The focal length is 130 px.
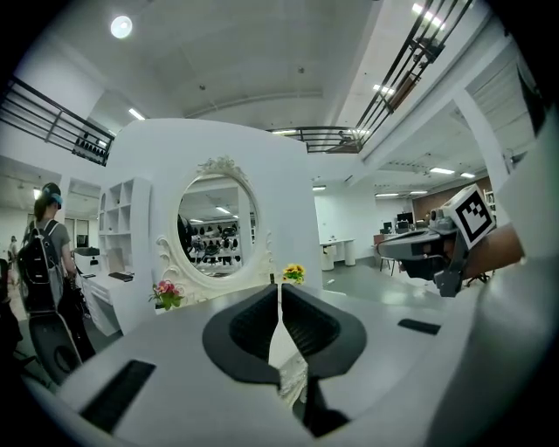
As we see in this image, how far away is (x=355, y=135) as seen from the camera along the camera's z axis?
304.8cm

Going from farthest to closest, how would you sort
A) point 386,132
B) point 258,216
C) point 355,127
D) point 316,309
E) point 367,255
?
point 367,255, point 355,127, point 386,132, point 258,216, point 316,309

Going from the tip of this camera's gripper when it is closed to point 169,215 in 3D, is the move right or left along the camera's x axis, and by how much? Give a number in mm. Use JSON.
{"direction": "left", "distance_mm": 479}

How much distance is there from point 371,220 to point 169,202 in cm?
514.1

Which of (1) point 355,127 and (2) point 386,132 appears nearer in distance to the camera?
(2) point 386,132

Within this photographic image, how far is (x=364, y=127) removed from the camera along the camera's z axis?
2749mm

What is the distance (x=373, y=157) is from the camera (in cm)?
250.0

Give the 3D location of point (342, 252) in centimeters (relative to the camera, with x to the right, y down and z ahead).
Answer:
(198.0, 95.4, 384.2)

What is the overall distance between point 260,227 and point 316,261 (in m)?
0.606

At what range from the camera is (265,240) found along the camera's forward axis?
2.669ft

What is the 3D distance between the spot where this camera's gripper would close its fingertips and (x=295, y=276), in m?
0.778

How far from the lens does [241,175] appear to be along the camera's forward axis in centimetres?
73.0

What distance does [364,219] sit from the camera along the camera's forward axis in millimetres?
4034

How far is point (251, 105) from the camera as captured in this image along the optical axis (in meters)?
3.688

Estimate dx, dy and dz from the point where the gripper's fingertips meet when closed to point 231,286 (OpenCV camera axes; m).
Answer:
(-0.251, 0.277, 0.503)

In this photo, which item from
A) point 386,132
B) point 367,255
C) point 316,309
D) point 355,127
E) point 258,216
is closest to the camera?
point 316,309

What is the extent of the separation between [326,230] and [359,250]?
4.496ft

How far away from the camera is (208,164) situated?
58.6 cm

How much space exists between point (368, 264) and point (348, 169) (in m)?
3.076

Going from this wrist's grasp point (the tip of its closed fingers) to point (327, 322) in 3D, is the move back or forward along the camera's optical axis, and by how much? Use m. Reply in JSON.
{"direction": "back", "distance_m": 0.052}

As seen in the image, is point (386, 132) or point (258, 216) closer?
point (258, 216)

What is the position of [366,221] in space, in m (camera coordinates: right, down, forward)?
(2.966, -0.036, 4.033)

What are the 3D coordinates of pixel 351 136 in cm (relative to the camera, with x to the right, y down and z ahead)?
(205.0, -244.8, 309.5)

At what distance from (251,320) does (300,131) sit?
385.8 centimetres

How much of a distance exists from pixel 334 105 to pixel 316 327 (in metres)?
5.663

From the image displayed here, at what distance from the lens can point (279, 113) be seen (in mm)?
4066

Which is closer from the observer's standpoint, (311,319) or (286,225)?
(311,319)
